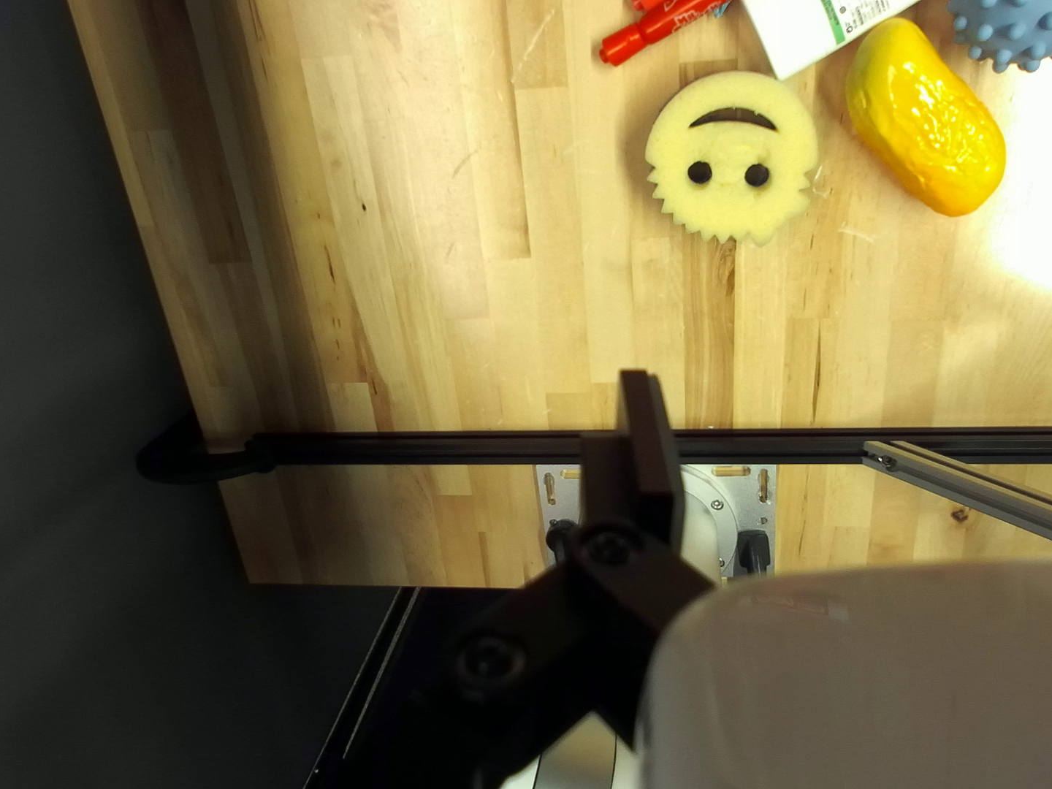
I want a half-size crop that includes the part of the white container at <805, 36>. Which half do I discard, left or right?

left

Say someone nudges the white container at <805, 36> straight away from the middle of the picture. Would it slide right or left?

right

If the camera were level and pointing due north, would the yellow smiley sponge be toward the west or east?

east

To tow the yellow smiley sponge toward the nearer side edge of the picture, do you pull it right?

yes

